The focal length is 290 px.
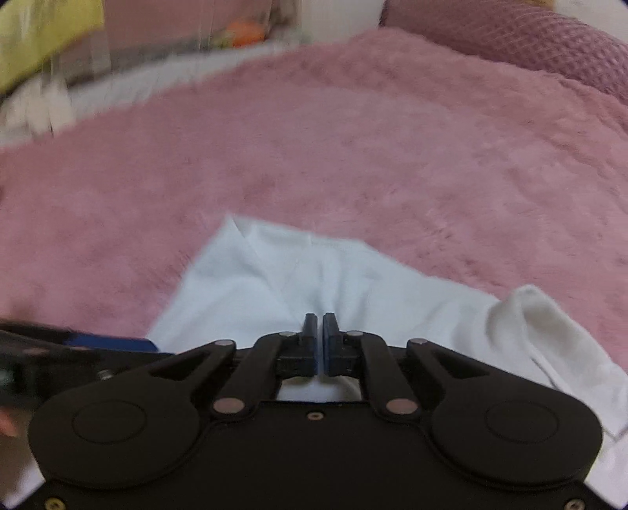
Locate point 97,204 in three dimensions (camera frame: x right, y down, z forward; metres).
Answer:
(-0.233, -0.055, 0.249)

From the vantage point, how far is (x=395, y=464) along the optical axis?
0.043 metres

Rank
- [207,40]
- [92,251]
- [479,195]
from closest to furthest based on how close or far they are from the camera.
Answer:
1. [92,251]
2. [479,195]
3. [207,40]

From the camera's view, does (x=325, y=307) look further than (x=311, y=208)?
No

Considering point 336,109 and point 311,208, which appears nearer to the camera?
point 311,208

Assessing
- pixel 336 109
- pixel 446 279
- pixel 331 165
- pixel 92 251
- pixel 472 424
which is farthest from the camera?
pixel 336 109

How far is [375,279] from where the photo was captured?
0.140 meters

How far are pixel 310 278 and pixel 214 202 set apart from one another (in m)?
0.142

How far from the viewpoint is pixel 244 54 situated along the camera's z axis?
94.6 centimetres

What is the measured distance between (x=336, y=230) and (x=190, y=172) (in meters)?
0.193

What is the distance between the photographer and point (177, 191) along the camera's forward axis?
26.3 centimetres

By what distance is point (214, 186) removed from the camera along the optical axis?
26.3 centimetres

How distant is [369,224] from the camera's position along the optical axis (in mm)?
207

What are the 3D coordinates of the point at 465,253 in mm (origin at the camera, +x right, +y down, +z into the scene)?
(103, -2, 183)

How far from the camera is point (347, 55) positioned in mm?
751

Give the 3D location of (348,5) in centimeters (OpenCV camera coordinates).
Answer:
(17.0, -125.0, 105.6)

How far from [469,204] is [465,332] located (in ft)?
0.510

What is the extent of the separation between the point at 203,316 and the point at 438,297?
111mm

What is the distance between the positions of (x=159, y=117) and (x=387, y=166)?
0.525 metres

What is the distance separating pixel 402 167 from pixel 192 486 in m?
0.300

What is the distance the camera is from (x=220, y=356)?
76mm

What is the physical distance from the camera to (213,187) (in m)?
0.263
